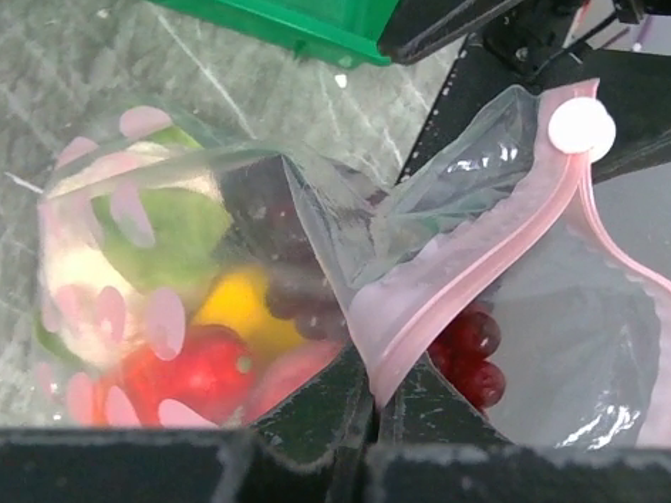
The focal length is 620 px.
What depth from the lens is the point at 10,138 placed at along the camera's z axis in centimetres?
38.6

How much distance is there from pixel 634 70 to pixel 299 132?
0.272 m

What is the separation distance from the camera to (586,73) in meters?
0.219

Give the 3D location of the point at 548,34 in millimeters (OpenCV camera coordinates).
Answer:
(184, -187, 510)

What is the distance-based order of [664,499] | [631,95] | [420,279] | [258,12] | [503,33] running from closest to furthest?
[664,499]
[420,279]
[631,95]
[258,12]
[503,33]

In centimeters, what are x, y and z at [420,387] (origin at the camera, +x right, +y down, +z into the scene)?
(1.4, 2.2, 9.7)

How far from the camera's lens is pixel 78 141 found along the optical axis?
0.396 m

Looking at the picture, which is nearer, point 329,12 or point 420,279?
point 420,279

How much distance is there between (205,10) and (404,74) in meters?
0.155

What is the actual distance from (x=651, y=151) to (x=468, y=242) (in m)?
0.109

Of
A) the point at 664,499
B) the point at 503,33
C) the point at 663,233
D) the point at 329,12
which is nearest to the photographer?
the point at 664,499

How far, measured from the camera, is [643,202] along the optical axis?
55.3cm

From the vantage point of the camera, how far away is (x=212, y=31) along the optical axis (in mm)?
430

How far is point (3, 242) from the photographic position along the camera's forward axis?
1.245 feet

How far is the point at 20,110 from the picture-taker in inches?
15.28

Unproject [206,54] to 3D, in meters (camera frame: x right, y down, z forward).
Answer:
(-0.085, -0.133, 0.428)

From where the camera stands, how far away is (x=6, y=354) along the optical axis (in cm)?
37.6

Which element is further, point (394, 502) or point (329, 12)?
point (329, 12)

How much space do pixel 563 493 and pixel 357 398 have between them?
0.208 ft

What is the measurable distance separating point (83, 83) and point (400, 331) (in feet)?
1.179

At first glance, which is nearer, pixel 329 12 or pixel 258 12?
pixel 258 12

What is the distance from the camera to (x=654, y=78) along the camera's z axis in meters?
0.201

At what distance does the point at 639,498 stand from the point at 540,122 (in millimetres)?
126
